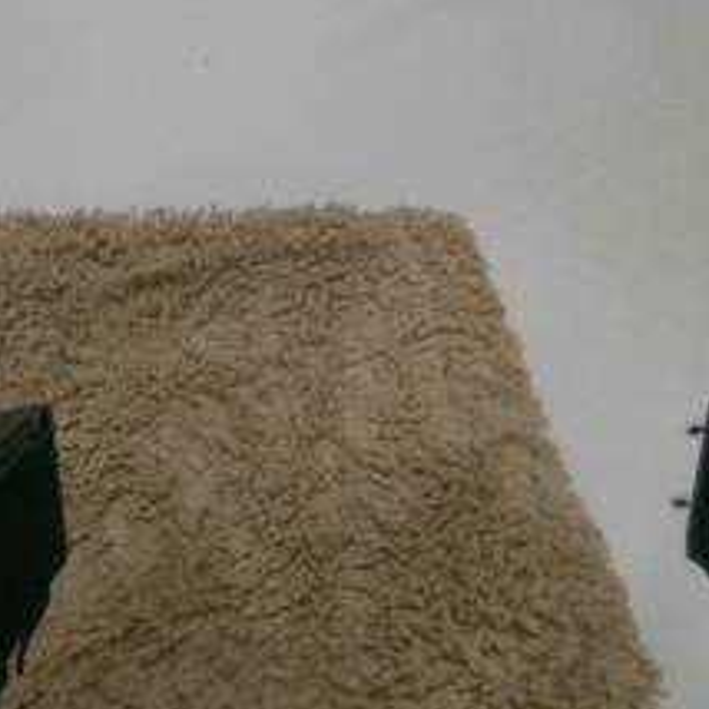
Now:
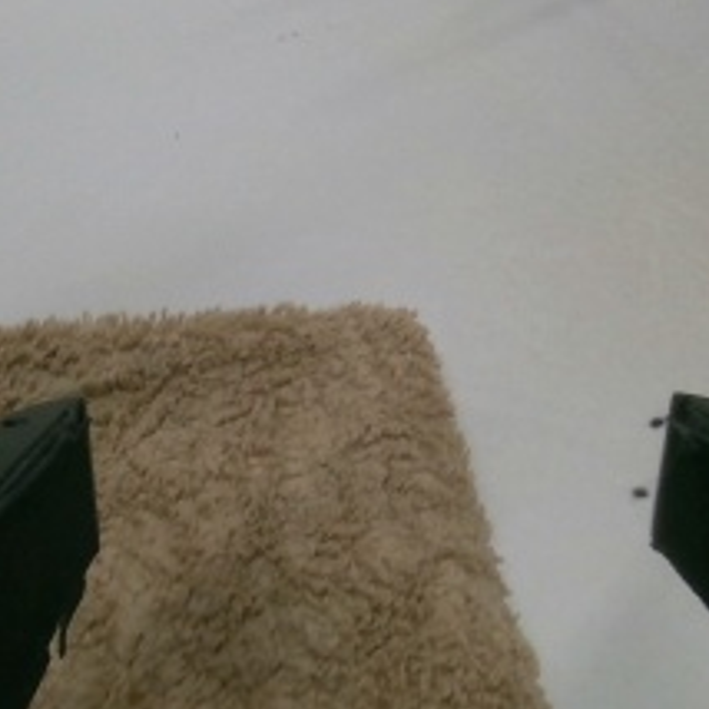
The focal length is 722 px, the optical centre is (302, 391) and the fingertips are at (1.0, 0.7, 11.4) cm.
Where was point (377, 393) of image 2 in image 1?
[429, 290]
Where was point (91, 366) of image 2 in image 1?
[140, 257]
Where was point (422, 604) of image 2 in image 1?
[491, 481]
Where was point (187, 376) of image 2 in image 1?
[238, 269]
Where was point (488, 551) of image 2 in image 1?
[548, 441]
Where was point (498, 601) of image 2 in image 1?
[563, 484]
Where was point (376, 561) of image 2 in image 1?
[439, 443]
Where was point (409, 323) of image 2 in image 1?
[457, 224]
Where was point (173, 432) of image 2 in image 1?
[226, 323]
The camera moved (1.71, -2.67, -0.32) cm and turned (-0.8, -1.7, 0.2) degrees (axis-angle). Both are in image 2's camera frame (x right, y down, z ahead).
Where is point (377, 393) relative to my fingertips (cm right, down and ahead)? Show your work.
Same point in image 1: (429, 290)
Lens distortion: small
Corrected for the turn = (429, 290) rotated by (0.8, 1.7, -0.2) degrees = (451, 279)
Shift in y = 279 - 393 = -114 px
Pixels from centre = 279 - 391 = -112 px
Depth = (focal length * move down - pixels from centre * move ahead) / shift = (722 * (-2.67) - (-112) * (-0.32)) / (-114) = (-1927.74 - 35.84) / (-114) = -1963.58 / (-114) = 17.2 cm
Right of the camera = (x - centre x) * depth / focal length = (377 - 302) * 17.2 / 722 = 1.8 cm
Down from the camera = (y - centre y) * depth / focal length = (393 - 391) * 17.2 / 722 = 0.0 cm
Offset = (right, down, depth) - fingertips = (1.8, 0.0, 17.2) - (1.0, 0.7, 11.4) = (0.8, -0.7, 5.8) cm
Is that point where the fingertips would close? no
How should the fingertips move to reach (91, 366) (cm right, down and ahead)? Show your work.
Same point in image 1: (140, 257)
Lens distortion: small
Corrected for the turn = (140, 257) rotated by (0.8, 1.7, -0.2) degrees = (161, 248)
Shift in y = 248 - 366 = -118 px
Pixels from centre = 248 - 391 = -143 px
Depth = (focal length * move down - pixels from centre * move ahead) / shift = (722 * (-2.67) - (-143) * (-0.32)) / (-118) = (-1927.74 - 45.76) / (-118) = -1973.5 / (-118) = 16.7 cm
Right of the camera = (x - centre x) * depth / focal length = (91 - 302) * 16.7 / 722 = -4.9 cm
Down from the camera = (y - centre y) * depth / focal length = (366 - 391) * 16.7 / 722 = -0.6 cm
Offset = (right, down, depth) - fingertips = (-4.9, -0.6, 16.7) - (1.0, 0.7, 11.4) = (-5.9, -1.3, 5.3) cm
Is that point where the fingertips would close? no
